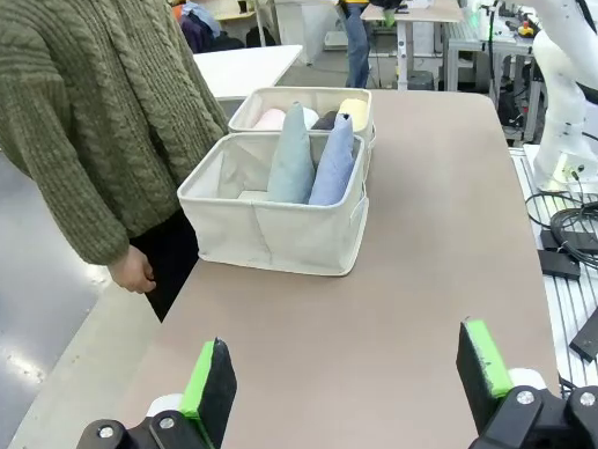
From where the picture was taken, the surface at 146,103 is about 68 cm away.
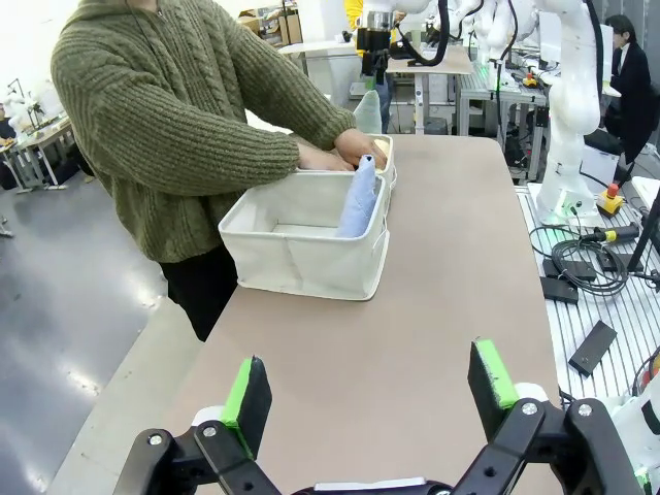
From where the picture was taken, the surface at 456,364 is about 54 cm away.
